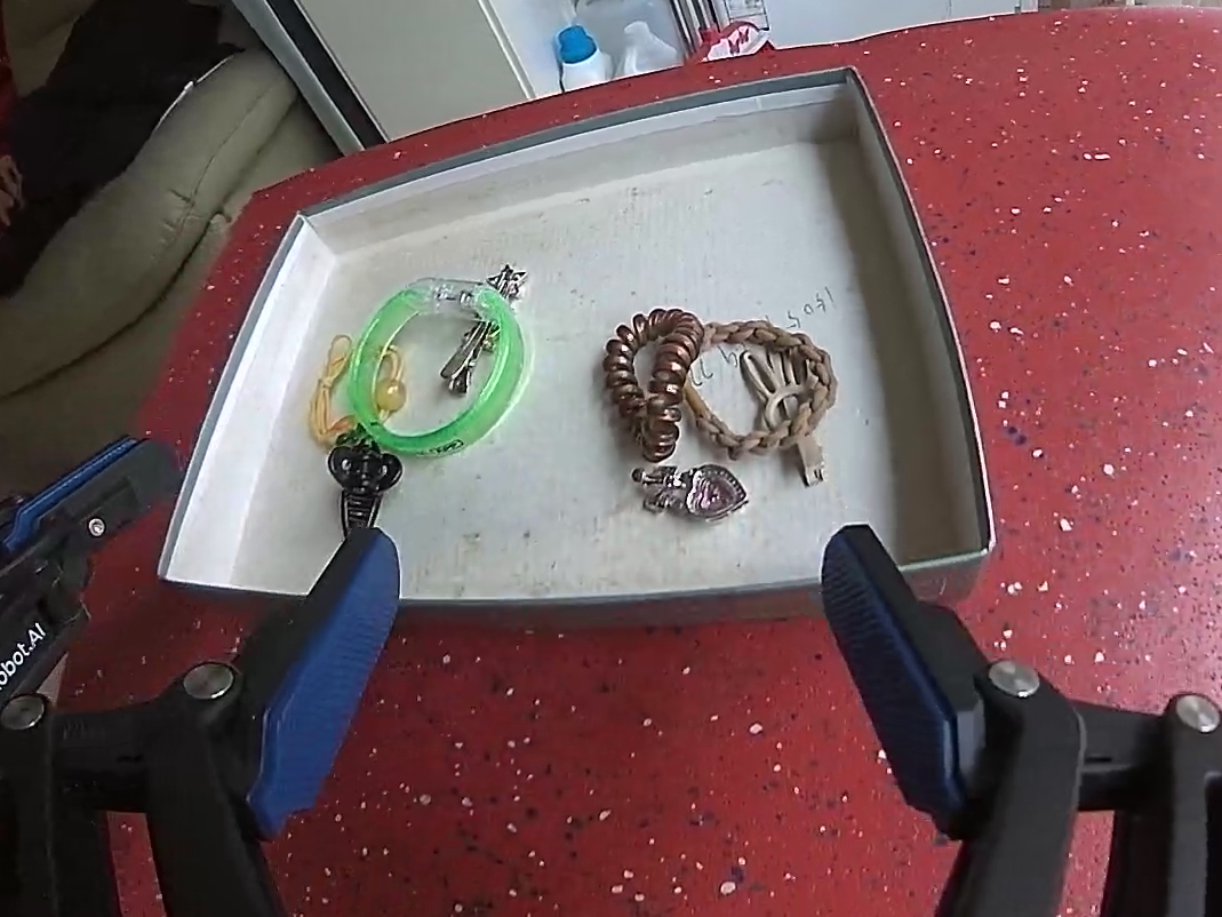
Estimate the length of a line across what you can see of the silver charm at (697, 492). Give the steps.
Physical span ≈ 3.2 cm
Opposite edges: (644, 494), (746, 491)
Apparent span = √((746 − 644)² + (494 − 491)²) = 102 px
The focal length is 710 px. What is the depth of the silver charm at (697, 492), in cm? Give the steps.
Distance = focal length × physical span / apparent span = 710 × 3.2 / 102 = 22.3 cm
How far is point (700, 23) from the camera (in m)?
1.011
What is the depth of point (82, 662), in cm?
26.8
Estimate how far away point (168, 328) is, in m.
0.880
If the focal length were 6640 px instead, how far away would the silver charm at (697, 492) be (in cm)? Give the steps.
Distance = focal length × physical span / apparent span = 6640 × 3.2 / 102 = 208.3 cm
